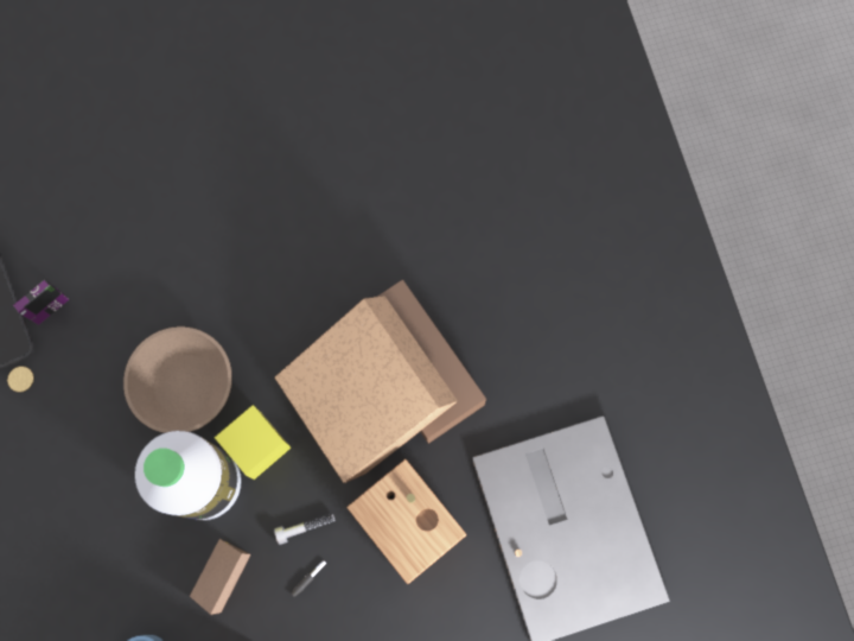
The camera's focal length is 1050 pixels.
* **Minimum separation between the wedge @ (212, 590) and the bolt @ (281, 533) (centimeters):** 2.8
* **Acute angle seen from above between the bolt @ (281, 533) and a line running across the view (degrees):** 19
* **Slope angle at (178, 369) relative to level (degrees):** 0
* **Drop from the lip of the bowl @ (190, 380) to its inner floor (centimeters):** 2.6
